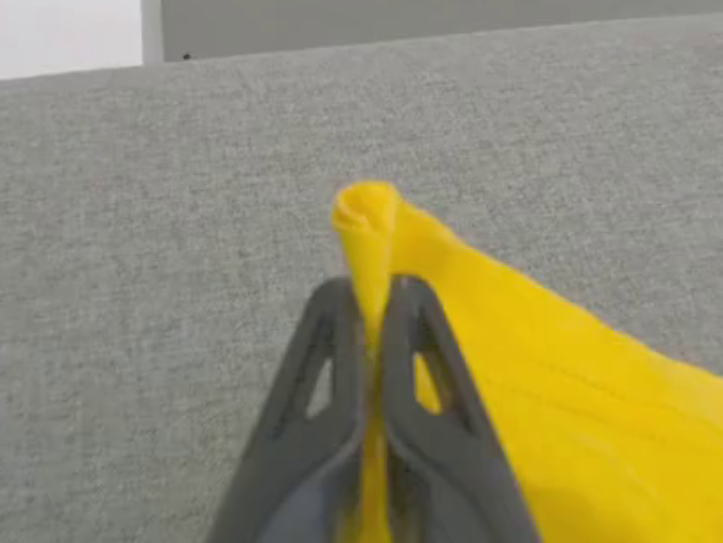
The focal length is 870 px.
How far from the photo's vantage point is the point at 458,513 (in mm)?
73

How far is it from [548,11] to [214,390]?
656 mm

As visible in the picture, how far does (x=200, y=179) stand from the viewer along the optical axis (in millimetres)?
200

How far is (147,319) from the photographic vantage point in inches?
7.00

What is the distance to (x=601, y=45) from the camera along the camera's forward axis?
0.242 m

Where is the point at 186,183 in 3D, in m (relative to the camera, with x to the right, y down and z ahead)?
(-0.041, -0.021, 0.199)

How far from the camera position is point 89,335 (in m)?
0.175

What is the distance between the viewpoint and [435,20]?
2.388 feet

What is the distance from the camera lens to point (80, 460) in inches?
6.32

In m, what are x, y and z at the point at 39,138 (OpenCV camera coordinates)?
(-0.078, -0.032, 0.205)

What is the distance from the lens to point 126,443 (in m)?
0.163

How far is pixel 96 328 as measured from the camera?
17.6 centimetres

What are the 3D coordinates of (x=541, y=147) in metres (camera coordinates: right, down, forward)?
(0.044, -0.031, 0.213)
